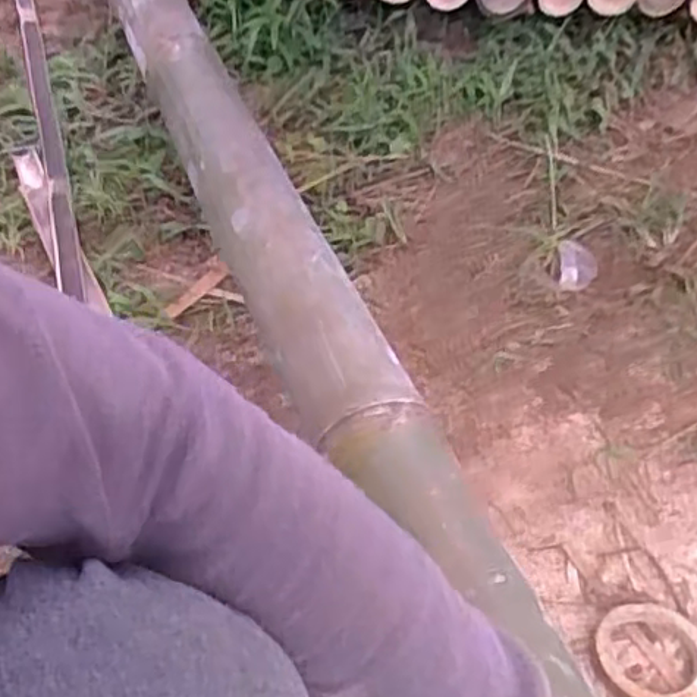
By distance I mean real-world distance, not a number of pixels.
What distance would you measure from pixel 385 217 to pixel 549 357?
26.7cm

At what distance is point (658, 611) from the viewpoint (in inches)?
26.58

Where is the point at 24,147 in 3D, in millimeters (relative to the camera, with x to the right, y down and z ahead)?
(-450, -275, 1160)

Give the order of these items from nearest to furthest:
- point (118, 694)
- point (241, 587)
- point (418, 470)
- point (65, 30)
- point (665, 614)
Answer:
point (118, 694)
point (241, 587)
point (418, 470)
point (665, 614)
point (65, 30)

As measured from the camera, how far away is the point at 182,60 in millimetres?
950

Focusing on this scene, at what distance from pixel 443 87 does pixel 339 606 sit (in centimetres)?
103.8

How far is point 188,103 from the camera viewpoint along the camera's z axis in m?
0.882

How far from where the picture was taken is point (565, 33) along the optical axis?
4.213ft

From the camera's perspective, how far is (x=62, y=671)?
0.666 ft

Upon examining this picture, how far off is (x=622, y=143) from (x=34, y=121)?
0.784 metres

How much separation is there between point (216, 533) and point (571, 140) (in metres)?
0.974

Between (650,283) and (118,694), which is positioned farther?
(650,283)

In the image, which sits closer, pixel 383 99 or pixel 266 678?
pixel 266 678

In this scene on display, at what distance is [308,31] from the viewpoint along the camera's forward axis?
1.298 m

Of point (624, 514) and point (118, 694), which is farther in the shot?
point (624, 514)

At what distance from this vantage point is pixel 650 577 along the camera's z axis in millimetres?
706

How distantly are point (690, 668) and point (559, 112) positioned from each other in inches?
29.01

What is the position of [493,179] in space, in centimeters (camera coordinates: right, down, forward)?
(17.1, -20.0, 111.6)

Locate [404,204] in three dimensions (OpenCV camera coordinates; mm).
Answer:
(62, -170, 1088)

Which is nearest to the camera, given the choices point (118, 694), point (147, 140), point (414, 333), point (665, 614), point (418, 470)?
point (118, 694)

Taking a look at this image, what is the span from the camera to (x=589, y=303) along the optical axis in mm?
949

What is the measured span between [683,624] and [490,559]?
0.964ft

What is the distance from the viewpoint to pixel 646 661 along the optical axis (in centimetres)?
65.6
